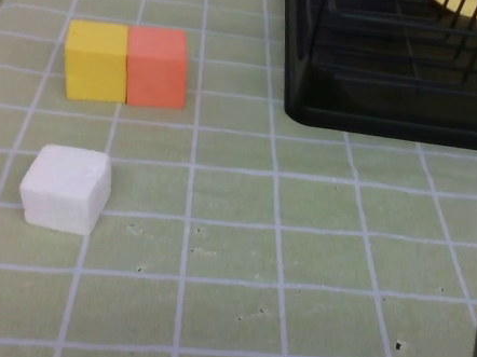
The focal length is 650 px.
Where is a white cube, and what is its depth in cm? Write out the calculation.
Location: (65, 189)
Edge pixels: (23, 179), (108, 197)
Span in pixels = √((108 - 23)² + (197 - 179)²) = 87 px
Real span ≈ 4.3 cm
Depth = focal length × real span / span in pixels = 650 × 4.3 / 87 = 32.1 cm
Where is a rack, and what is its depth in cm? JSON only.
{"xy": [416, 118], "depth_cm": 42.5}
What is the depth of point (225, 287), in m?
0.318
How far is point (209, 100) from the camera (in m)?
0.437
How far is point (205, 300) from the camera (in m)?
0.311
